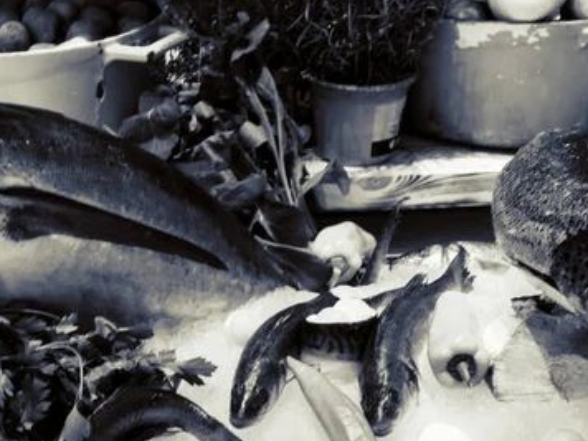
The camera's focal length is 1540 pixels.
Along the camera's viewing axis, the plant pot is two hundred two centimetres out.
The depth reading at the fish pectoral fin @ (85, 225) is one hundred forty-five centimetres.
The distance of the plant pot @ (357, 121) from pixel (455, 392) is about sixty-one centimetres.
